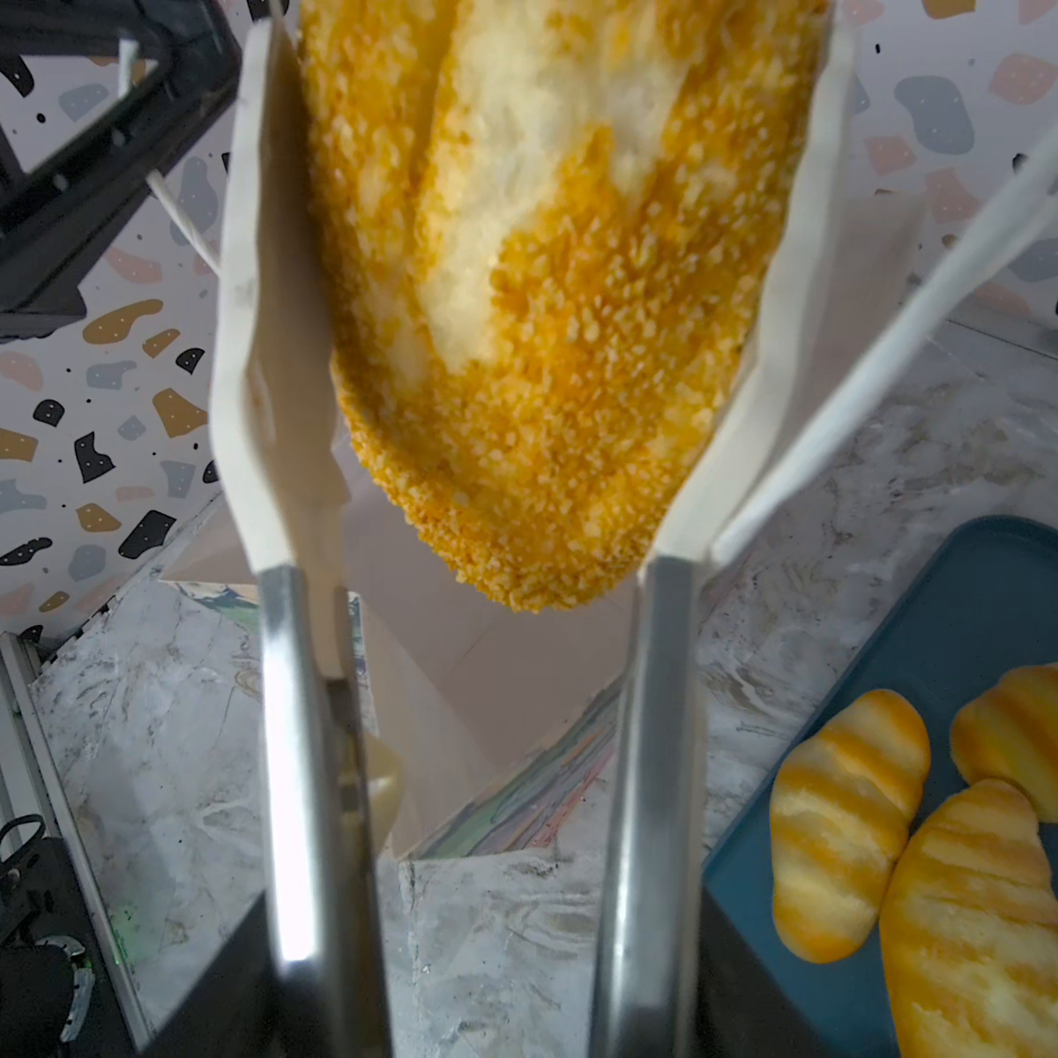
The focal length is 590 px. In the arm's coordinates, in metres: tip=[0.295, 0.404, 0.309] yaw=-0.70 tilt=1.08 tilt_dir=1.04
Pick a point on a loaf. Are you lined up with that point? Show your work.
Loaf: pixel (530, 322)
Going straight down, the gripper lands at: (635, 928)
Offset right in the picture: about 0.019 m (as if seen from straight overhead; perspective puts the point's pixel left of the landing spot)
Offset up in the picture: about 0.063 m
Picture right, in the arm's axes = (cos(yaw), sin(yaw)) = (cos(-0.70), sin(-0.70)) = (0.765, -0.644)
Picture up, in the arm's axes = (-sin(yaw), cos(yaw)) = (0.644, 0.765)
Move = offset right * picture right + offset up * picture up = 0.019 * (0.765, -0.644) + 0.063 * (0.644, 0.765) = (0.055, 0.036) m
Target = tip + move = (0.295, 0.404) + (0.055, 0.036) = (0.350, 0.440) m
Distance to move = sqrt(0.055^2 + 0.036^2) = 0.066 m
Lined up (within 0.02 m)? 0.066 >= 0.02, so no
